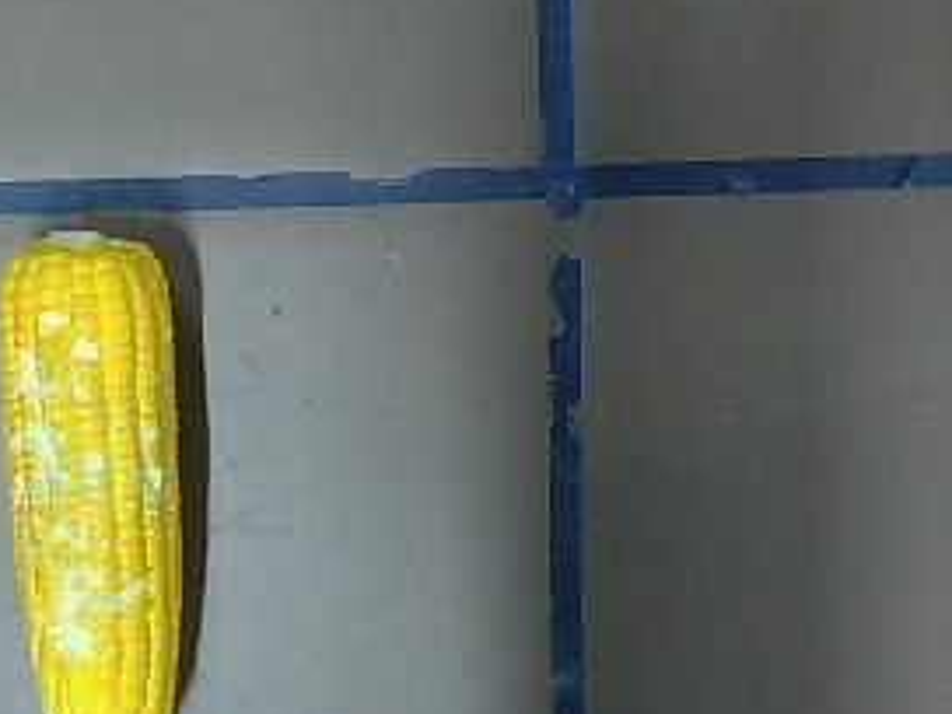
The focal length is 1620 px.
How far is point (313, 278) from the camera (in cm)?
48.2
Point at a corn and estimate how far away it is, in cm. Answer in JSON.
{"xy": [82, 309], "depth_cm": 43.7}
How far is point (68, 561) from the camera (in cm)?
44.9
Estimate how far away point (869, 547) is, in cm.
49.5
